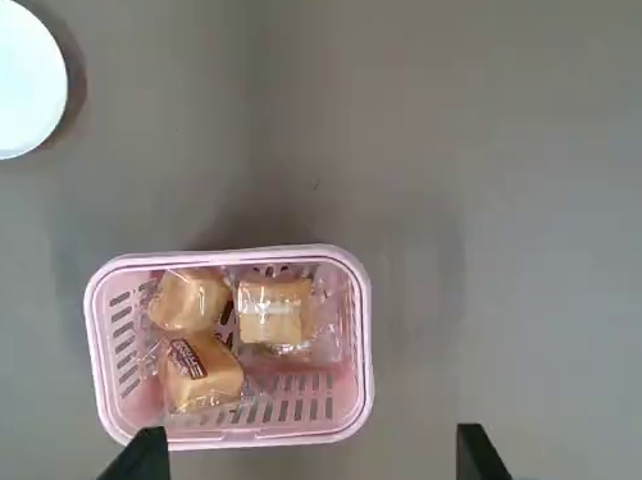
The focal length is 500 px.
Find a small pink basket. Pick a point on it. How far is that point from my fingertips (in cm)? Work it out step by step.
Where the fingertips would meet: pixel (316, 428), depth ≈ 15.6 cm
Small pink basket: pixel (318, 405), depth ≈ 56.4 cm
Forward = object depth - fingertip depth = 56.4 - 15.6 = 40.8 cm
Right of the fingertips ≈ -2.0 cm
Down from the fingertips ≈ 11.7 cm
Straight-line distance = sqrt(forward^2 + right^2 + down^2) = sqrt(40.8^2 + (-2.0)^2 + 11.7^2) = 42.5 cm
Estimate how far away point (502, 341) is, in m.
0.64
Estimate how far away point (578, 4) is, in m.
0.57
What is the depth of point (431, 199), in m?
0.61
